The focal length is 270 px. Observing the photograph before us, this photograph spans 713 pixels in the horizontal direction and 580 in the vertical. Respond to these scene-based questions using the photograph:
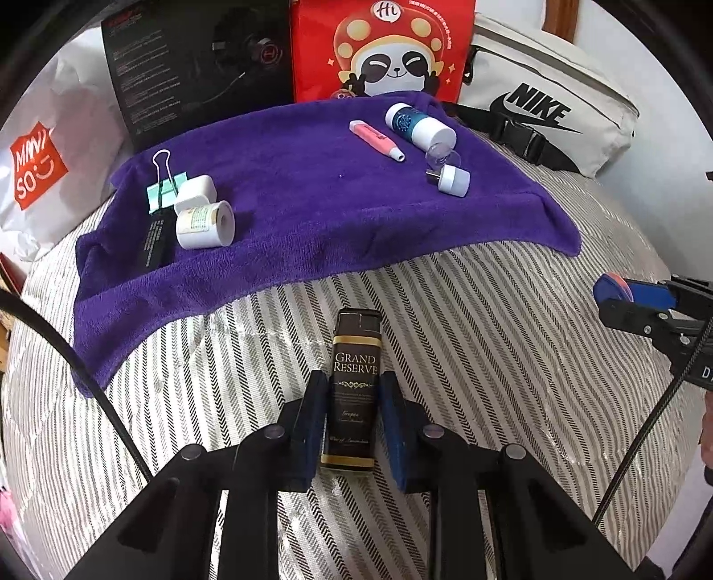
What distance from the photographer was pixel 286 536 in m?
0.088

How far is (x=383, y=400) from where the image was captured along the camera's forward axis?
0.106 m

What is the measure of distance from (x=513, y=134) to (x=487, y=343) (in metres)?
0.302

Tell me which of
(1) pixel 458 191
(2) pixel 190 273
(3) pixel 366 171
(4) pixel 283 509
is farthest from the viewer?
(3) pixel 366 171

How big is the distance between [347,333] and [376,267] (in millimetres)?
50

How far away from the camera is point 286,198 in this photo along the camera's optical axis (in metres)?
0.187

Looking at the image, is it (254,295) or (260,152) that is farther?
(260,152)

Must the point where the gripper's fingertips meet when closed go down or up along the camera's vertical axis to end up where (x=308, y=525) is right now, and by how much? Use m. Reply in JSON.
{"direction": "down", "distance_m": 0.060}

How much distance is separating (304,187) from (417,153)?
11.9cm

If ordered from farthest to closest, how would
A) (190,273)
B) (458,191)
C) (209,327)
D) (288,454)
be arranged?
(458,191) > (209,327) > (190,273) > (288,454)

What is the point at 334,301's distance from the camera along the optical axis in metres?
0.149

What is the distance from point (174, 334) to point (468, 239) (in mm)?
195

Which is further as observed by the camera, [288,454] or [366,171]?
[366,171]

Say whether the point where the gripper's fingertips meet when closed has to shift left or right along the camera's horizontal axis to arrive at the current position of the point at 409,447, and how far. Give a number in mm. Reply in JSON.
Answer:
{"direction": "right", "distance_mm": 18}

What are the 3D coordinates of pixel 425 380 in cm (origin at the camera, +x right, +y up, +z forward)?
(3.6, -3.5, 12.8)

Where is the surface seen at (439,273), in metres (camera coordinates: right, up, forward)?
(0.054, 0.022, 0.161)

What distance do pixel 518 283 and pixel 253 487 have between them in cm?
18.4

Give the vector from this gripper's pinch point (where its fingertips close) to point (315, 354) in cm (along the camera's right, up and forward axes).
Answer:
(-1.8, 1.2, 0.3)

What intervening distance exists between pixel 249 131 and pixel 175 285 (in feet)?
0.668

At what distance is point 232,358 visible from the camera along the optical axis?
131 millimetres

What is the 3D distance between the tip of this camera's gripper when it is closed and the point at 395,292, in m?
0.055

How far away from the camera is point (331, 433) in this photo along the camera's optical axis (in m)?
0.108

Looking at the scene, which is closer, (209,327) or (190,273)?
(190,273)

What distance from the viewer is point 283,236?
4.83 inches

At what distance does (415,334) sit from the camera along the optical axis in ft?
0.462

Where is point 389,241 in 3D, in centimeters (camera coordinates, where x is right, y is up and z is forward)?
(2.1, 3.7, 14.4)

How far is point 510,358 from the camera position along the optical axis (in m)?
0.134
